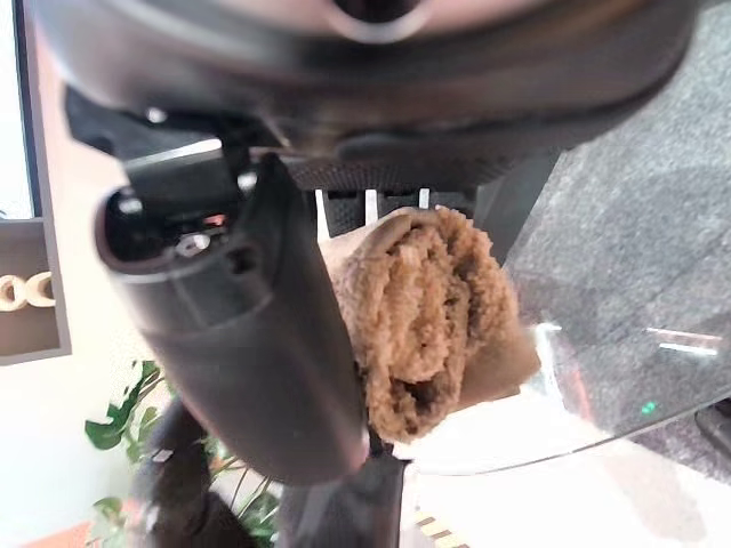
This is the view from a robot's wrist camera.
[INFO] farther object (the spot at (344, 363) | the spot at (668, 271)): spot at (668, 271)
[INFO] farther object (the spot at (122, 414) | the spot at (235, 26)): spot at (122, 414)
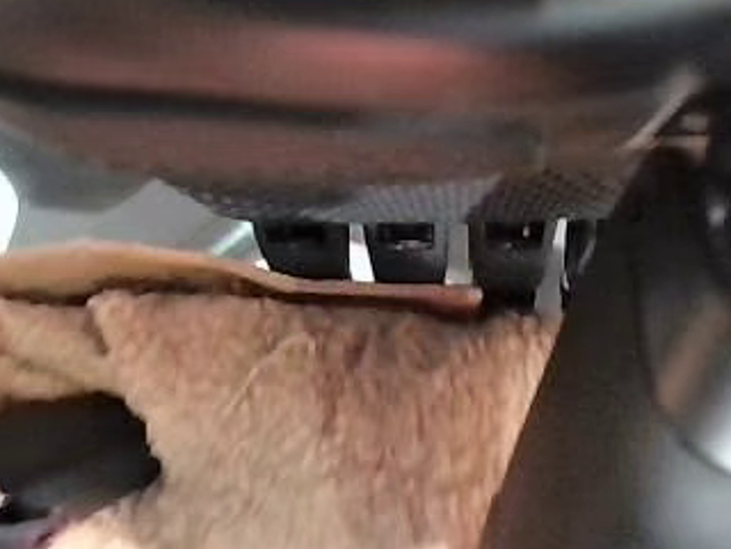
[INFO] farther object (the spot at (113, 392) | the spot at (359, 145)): spot at (113, 392)
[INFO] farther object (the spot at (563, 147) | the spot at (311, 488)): spot at (311, 488)
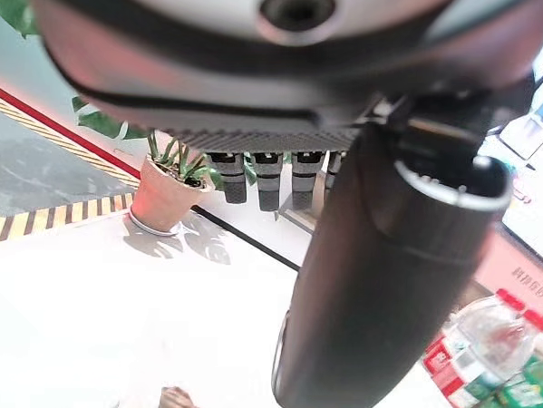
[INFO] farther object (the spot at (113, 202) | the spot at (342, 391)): spot at (113, 202)
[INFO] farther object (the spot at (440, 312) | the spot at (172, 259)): spot at (172, 259)
